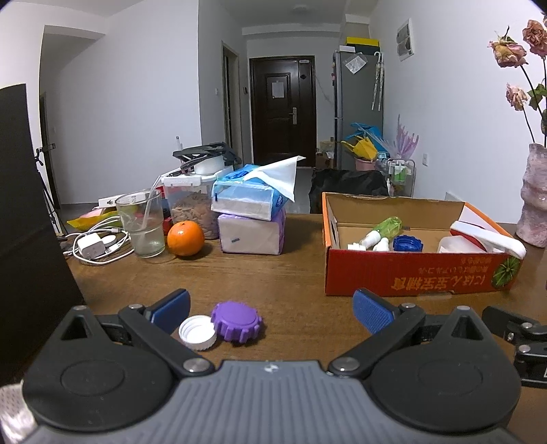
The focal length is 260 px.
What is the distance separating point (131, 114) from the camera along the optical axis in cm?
240.1

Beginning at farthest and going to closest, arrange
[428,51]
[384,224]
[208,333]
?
[428,51], [384,224], [208,333]

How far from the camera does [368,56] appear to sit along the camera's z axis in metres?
2.27

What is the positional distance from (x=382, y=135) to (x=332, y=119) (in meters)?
1.83

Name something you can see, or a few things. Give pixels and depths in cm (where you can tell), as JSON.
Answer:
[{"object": "white cap", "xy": [198, 333], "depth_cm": 24.3}, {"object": "glass", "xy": [142, 223]}, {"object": "purple cap", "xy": [236, 321], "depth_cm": 24.3}, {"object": "table", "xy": [291, 274], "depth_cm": 36.5}]

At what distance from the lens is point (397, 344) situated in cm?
6.9

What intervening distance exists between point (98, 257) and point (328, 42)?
475.2 centimetres

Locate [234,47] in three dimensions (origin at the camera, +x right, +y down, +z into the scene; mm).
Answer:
(-589, -2809, 3234)

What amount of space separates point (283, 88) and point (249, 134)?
104.9 cm

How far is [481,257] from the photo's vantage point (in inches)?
9.87

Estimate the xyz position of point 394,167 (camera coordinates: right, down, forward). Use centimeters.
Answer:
(92.1, -45.5, 174.6)

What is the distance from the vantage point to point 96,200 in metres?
2.92

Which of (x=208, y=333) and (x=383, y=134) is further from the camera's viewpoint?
(x=383, y=134)

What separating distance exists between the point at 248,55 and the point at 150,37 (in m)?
2.28

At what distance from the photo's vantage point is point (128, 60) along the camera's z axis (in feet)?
6.99

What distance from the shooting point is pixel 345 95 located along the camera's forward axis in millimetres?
2528

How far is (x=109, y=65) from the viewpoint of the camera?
2153 millimetres

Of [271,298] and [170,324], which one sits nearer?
[170,324]
